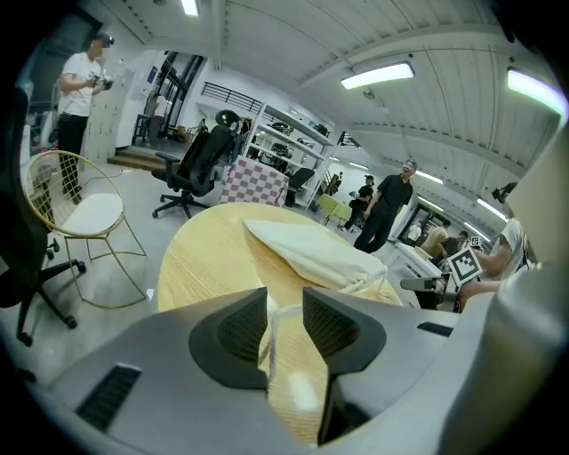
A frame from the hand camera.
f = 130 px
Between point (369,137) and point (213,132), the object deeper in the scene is point (369,137).
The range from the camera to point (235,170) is 4.2 feet.
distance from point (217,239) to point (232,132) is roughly 4.2 feet
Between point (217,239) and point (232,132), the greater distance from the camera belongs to point (232,132).
